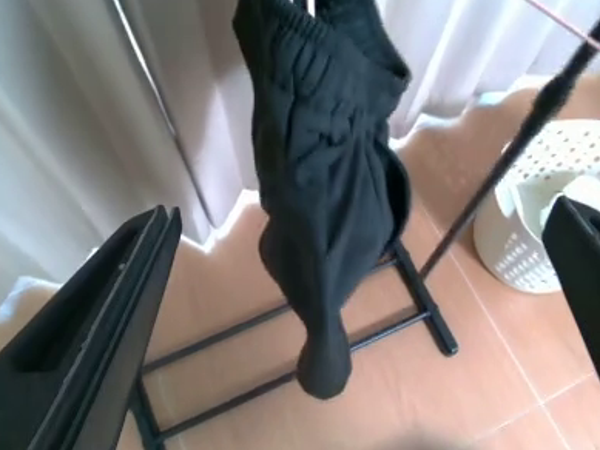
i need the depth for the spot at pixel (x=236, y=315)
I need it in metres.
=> 1.3 m
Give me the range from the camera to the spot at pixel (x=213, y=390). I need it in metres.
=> 1.2 m
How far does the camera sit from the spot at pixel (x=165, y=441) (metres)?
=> 1.2 m
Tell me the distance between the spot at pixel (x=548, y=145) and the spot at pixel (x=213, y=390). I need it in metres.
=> 1.1 m
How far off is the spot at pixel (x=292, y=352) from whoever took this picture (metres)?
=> 1.3 m
